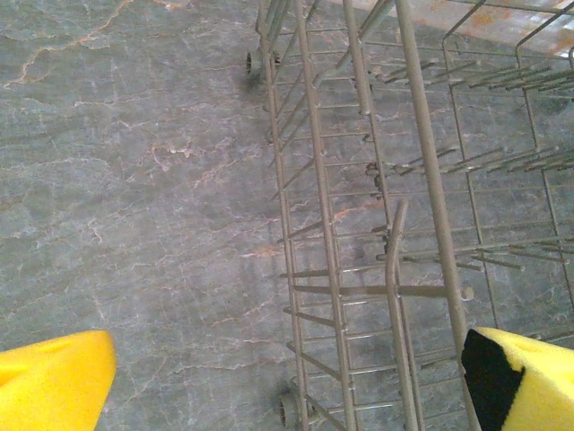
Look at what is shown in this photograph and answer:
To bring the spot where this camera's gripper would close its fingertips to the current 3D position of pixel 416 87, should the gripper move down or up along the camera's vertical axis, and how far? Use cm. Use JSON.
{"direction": "up", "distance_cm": 8.1}

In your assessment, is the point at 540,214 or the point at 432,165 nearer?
the point at 432,165

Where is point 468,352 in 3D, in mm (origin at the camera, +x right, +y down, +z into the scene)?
(48, 35, 91)

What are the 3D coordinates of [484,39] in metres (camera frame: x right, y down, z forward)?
(0.280, -0.244, 0.484)

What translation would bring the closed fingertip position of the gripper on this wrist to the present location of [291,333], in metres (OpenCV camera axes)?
(0.007, 0.077, 0.244)

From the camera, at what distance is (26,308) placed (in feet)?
0.941

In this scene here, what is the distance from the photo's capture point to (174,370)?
306mm

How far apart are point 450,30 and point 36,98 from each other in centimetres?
49.6

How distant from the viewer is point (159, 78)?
354 mm

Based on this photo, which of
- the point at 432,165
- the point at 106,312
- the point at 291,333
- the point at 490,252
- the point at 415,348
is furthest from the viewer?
the point at 490,252

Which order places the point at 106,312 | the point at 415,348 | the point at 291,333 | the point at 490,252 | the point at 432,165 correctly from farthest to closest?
1. the point at 490,252
2. the point at 415,348
3. the point at 291,333
4. the point at 106,312
5. the point at 432,165

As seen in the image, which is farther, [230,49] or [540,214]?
[540,214]

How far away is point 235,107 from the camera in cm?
36.9

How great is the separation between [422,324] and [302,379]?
15.9 cm

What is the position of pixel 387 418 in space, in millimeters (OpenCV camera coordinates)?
(103, 199, 345)

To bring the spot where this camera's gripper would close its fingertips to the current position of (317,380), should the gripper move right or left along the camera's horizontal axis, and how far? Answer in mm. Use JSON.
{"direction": "right", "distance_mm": 32}

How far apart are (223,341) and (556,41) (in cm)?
59.1

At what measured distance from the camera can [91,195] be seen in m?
0.316

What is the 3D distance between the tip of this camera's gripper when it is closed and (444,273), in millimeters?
61

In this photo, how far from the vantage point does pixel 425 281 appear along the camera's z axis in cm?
38.6

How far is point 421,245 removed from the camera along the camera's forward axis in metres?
0.394

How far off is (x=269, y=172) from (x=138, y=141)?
0.130 metres

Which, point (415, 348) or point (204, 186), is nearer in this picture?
point (204, 186)

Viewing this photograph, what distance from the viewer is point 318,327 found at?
34.5 centimetres

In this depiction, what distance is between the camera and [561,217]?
45.5cm

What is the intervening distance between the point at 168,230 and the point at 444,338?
30.9 cm

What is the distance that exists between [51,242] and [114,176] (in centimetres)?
7.7
